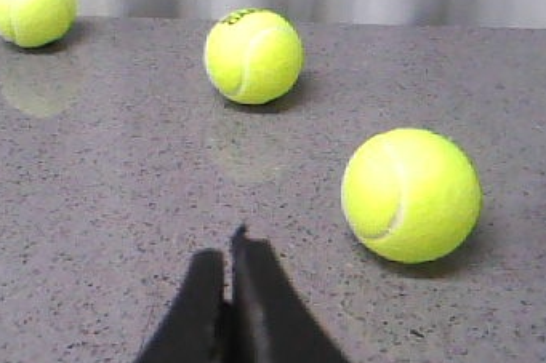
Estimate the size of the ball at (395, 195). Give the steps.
Real span ≈ 6.6 cm
Edge pixels: (341, 195), (481, 195)
Span in the image = 481 - 341 = 140 px
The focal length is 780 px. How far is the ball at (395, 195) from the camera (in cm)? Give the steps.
Distance = focal length · real span / span in the image = 780 · 6.6 / 140 = 36.8 cm
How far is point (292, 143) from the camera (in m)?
0.501
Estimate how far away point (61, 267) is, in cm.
39.5
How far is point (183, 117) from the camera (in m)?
0.536
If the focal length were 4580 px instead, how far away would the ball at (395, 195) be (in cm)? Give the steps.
Distance = focal length · real span / span in the image = 4580 · 6.6 / 140 = 215.9 cm
